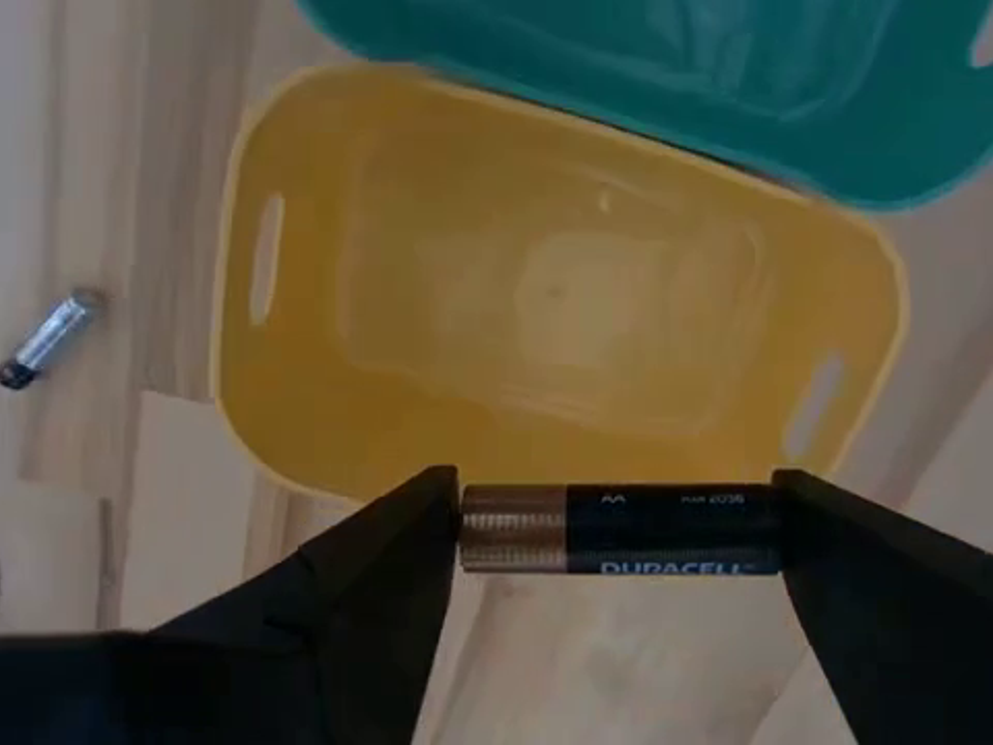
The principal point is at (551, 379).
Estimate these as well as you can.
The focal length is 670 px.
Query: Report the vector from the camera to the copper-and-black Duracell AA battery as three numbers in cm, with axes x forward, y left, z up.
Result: 10.0, -0.4, -2.2
